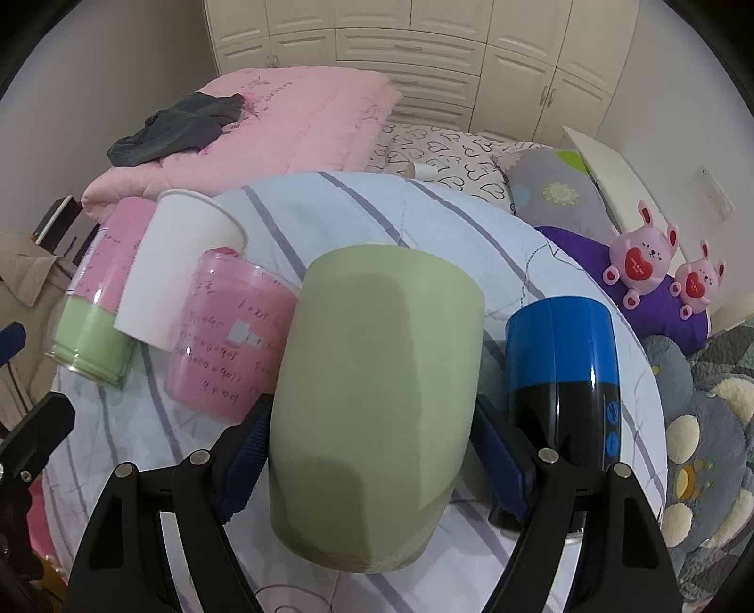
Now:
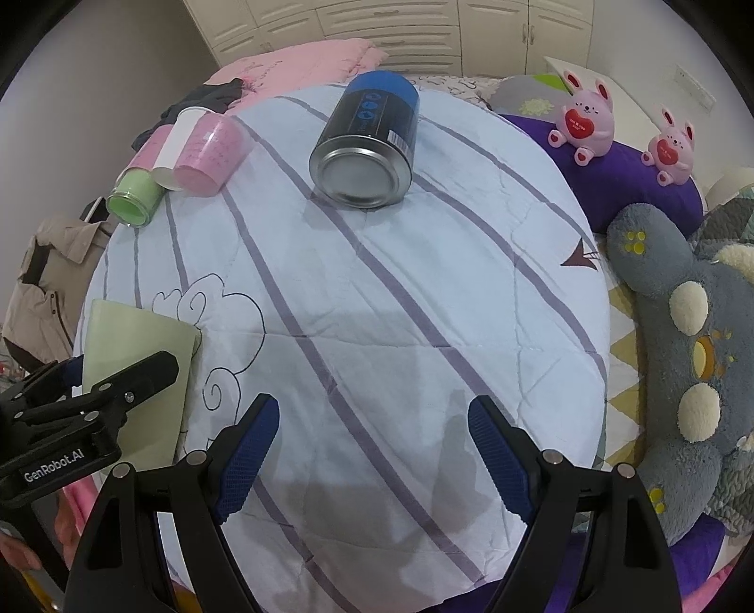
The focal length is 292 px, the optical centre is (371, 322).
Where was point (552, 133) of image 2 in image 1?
[609, 270]
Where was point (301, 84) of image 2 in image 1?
[313, 120]
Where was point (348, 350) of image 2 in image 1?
out of view
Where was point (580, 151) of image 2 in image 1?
[631, 295]
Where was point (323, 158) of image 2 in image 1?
hidden
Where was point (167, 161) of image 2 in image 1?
[143, 321]
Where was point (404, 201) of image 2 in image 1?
hidden
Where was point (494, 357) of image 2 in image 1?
out of view
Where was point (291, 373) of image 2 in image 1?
out of view
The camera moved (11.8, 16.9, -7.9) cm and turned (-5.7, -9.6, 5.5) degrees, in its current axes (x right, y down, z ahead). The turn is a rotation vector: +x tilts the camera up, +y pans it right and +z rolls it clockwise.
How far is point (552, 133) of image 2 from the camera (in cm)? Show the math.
Same point in image 1: (609, 270)
Lens distortion: too large to triangulate
Estimated depth: about 34.8 cm
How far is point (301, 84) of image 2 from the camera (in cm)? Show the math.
Same point in image 1: (313, 120)
Lens distortion: too large to triangulate
Estimated depth: about 69.0 cm
